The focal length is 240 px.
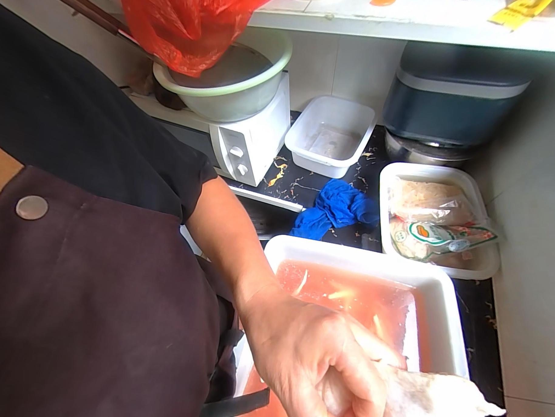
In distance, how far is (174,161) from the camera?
0.872ft

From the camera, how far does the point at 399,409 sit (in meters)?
0.150

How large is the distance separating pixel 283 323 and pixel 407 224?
52.0 cm

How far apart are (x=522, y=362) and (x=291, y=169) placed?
687 mm

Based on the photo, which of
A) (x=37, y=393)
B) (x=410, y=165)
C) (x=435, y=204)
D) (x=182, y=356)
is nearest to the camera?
(x=37, y=393)

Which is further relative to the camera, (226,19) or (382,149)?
(382,149)

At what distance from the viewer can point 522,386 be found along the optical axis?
1.243ft

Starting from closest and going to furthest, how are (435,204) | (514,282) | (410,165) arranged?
(514,282) < (435,204) < (410,165)

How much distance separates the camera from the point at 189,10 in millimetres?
428

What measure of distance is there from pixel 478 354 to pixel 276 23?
763 mm

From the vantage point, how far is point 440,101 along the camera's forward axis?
50.2 centimetres

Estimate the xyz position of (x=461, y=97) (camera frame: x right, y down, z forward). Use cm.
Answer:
(37.0, -22.4, 47.6)

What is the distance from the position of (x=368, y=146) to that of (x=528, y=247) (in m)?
0.489

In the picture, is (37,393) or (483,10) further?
(483,10)

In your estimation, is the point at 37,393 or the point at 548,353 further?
the point at 548,353

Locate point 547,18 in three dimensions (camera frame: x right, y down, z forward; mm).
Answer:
(345, -242, 302)

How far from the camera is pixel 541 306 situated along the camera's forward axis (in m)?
0.390

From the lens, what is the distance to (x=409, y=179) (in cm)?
64.7

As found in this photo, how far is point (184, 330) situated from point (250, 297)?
0.081 m

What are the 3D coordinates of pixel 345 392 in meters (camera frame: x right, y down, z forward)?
(0.049, 0.131, 0.170)

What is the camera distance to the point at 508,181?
0.522m

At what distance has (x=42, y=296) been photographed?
143mm

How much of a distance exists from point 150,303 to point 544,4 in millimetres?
565
